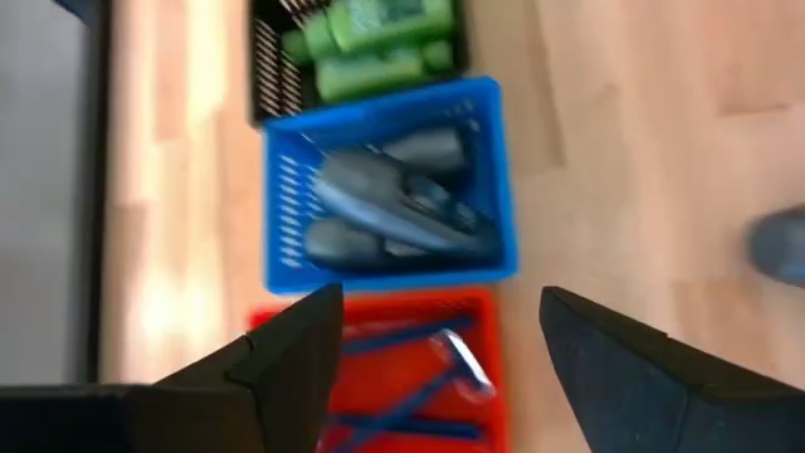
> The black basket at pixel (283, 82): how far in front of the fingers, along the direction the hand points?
Roughly 23.3 centimetres
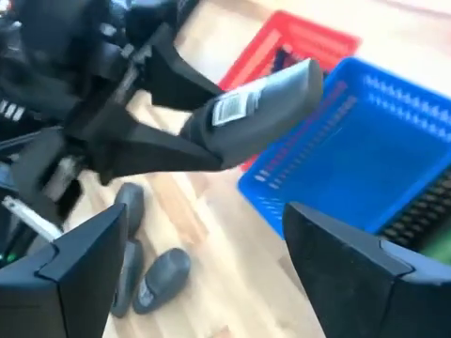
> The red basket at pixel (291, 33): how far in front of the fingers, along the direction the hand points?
Roughly 27.0 centimetres
